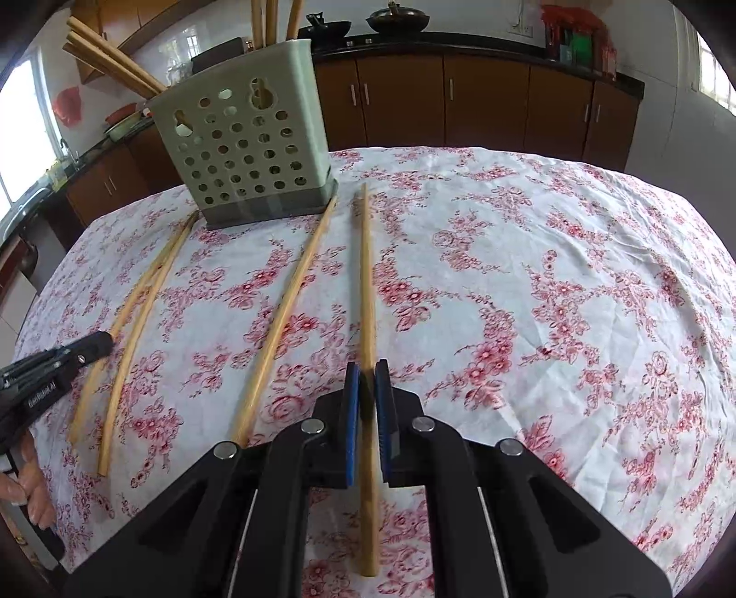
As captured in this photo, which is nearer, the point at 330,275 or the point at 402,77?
the point at 330,275

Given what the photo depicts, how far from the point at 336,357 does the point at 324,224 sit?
0.111m

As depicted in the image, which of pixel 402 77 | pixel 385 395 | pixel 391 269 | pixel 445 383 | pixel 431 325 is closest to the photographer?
pixel 385 395

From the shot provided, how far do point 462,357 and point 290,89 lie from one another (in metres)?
0.191

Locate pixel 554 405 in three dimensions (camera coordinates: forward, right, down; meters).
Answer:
(0.106, 0.088, 0.050)

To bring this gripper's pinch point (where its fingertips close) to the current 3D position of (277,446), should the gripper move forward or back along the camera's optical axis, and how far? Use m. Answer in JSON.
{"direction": "back", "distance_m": 0.062}

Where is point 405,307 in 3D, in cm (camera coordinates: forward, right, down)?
(15.5, 2.1, 0.4)

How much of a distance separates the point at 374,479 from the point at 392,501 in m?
0.012

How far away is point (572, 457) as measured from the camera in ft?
0.287

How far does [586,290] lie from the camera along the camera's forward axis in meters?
0.146

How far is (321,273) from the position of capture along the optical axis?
0.179 m

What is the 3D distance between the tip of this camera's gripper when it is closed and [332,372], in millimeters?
19

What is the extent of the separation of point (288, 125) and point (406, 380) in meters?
0.179

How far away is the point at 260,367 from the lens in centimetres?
13.6

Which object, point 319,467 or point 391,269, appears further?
point 391,269

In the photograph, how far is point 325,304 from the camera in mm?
162

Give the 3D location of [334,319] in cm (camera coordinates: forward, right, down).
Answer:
(15.4, -1.8, 1.1)

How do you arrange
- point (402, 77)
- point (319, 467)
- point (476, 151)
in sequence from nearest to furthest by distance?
point (319, 467)
point (476, 151)
point (402, 77)

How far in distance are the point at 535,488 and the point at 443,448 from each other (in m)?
0.029

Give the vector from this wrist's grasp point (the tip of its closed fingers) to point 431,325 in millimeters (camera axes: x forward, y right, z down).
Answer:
(16, 32, -23)

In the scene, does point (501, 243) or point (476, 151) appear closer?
point (501, 243)

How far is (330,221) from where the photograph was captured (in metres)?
0.216

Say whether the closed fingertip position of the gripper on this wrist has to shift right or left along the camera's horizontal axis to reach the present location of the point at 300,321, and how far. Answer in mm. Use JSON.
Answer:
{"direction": "left", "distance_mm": 38}

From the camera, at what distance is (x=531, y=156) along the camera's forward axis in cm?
28.3

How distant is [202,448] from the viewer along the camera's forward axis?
4.36 inches

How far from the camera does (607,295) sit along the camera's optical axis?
140mm

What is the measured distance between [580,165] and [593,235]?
0.182m
